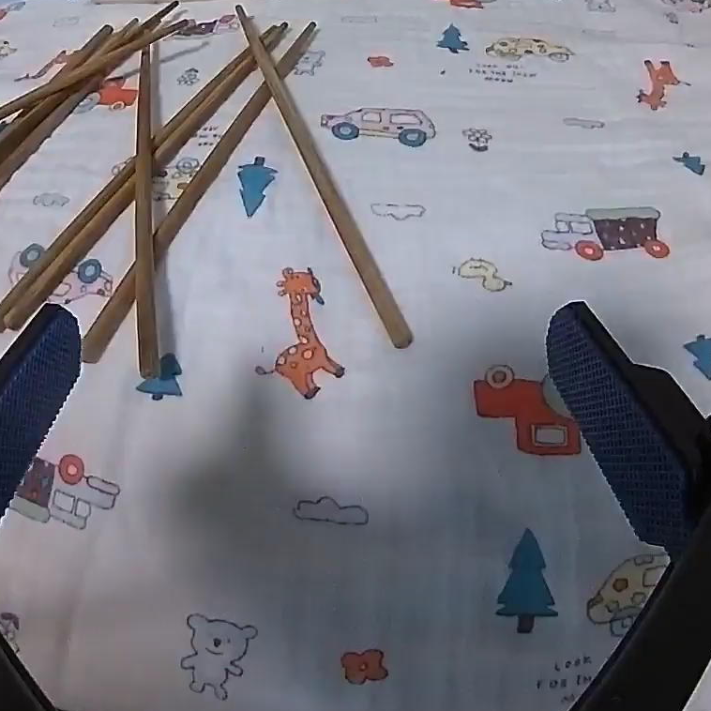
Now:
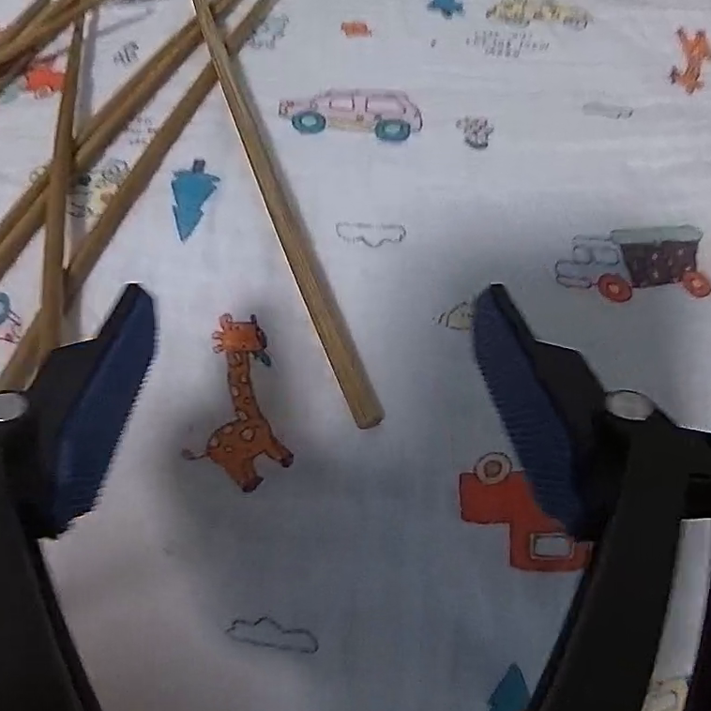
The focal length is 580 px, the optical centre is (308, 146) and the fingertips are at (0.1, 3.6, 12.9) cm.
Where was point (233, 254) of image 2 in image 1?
[290, 225]
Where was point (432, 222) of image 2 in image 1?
[445, 203]
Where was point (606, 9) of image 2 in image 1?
[585, 45]
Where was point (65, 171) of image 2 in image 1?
[147, 164]
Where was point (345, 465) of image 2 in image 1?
[385, 376]
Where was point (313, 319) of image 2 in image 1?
[357, 271]
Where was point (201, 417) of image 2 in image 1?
[270, 343]
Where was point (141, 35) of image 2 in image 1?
[199, 61]
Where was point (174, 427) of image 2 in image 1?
[249, 351]
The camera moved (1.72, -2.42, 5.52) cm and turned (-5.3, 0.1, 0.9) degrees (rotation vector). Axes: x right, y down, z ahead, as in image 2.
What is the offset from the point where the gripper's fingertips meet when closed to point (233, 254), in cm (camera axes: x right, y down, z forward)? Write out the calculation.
Match in image 1: (290, 225)
Lens distortion: small
With the camera's turn undone = (290, 225) rotated by (5.3, -0.1, -0.9) degrees = (290, 171)
Parallax in y = 171 − 254 = -83 px
Pixels from centre = 171 − 146 = 25 px
Depth = (focal length × move down − pixels from centre × move ahead) / parallax = (580 × (-2.42) − 25 × 5.52) / (-83) = (-1403.6 − 138) / (-83) = -1541.6 / (-83) = 18.6 cm
Right of the camera = (x − centre x) × depth / focal length = (233 − 308) × 18.6 / 580 = -2.4 cm
Down from the camera = (y − centre y) × depth / focal length = (254 − 146) × 18.6 / 580 = 3.5 cm
Offset = (right, down, depth) − fingertips = (-2.4, 3.5, 18.6) − (0.1, 3.6, 12.9) = (-2.5, -0.1, 5.7) cm
Would closing now pinch that exact spot? no
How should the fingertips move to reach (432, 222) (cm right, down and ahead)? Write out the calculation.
Match in image 1: (445, 203)
Lens distortion: small
With the camera's turn undone = (445, 203) rotated by (5.3, -0.1, -0.9) degrees = (444, 147)
Parallax in y = 147 − 222 = -75 px
Pixels from centre = 147 − 146 = 1 px
Depth = (focal length × move down − pixels from centre × move ahead) / parallax = (580 × (-2.42) − 1 × 5.52) / (-75) = (-1403.6 − 5.52) / (-75) = -1409.12 / (-75) = 18.8 cm
Right of the camera = (x − centre x) × depth / focal length = (432 − 308) × 18.8 / 580 = 4.0 cm
Down from the camera = (y − centre y) × depth / focal length = (222 − 146) × 18.8 / 580 = 2.5 cm
Offset = (right, down, depth) − fingertips = (4.0, 2.5, 18.8) − (0.1, 3.6, 12.9) = (3.9, -1.1, 5.9) cm
Would closing now pinch that exact spot? no
